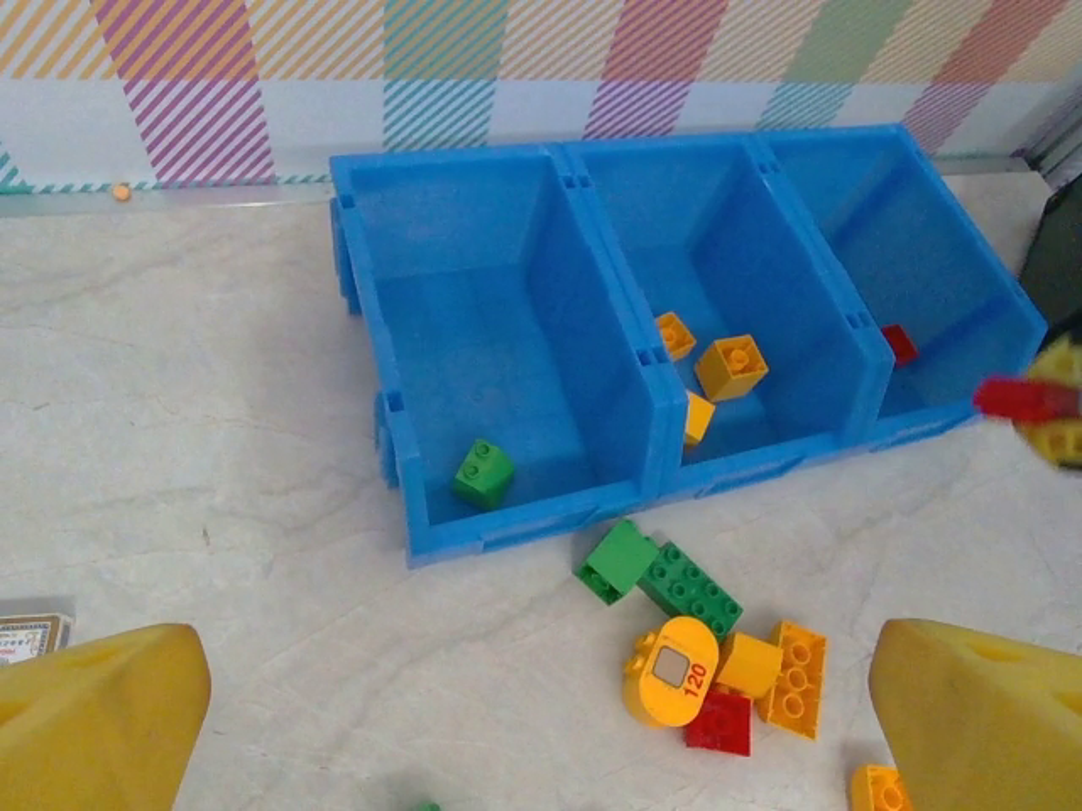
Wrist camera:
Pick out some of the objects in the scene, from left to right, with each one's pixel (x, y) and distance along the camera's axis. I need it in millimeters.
- blue plastic bin: [477, 279], 512 mm
- green toy block: [484, 477], 414 mm
- green toy block: [622, 556], 408 mm
- yellow toy scale block: [668, 674], 379 mm
- green toy block: [673, 580], 420 mm
- yellow toy scale block: [678, 342], 509 mm
- blue plastic bin: [695, 228], 549 mm
- yellow toy scale block: [700, 411], 462 mm
- red toy block: [724, 722], 387 mm
- yellow toy scale block: [729, 369], 475 mm
- yellow toy scale block: [749, 666], 396 mm
- yellow toy scale block: [793, 702], 400 mm
- red toy block: [903, 348], 545 mm
- blue plastic bin: [913, 254], 539 mm

